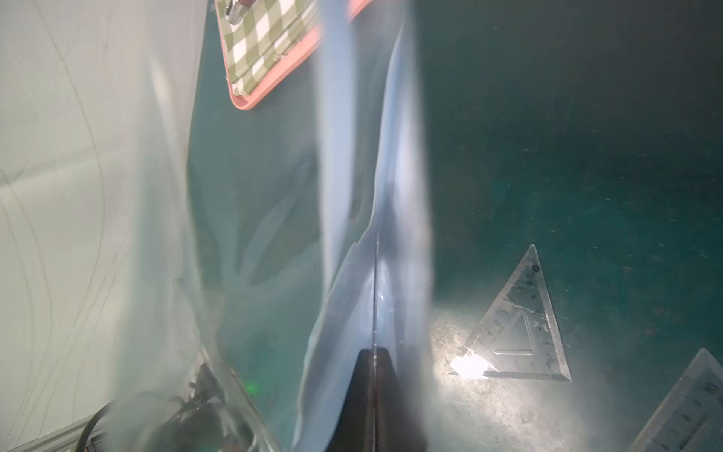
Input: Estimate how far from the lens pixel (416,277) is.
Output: 22.1 cm.
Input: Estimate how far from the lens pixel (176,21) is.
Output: 38.8 cm.
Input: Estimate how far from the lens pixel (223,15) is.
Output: 35.5 cm.
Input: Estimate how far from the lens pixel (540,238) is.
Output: 17.3 cm.
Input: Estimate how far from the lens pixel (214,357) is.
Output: 42.4 cm.
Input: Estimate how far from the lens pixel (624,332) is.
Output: 15.0 cm.
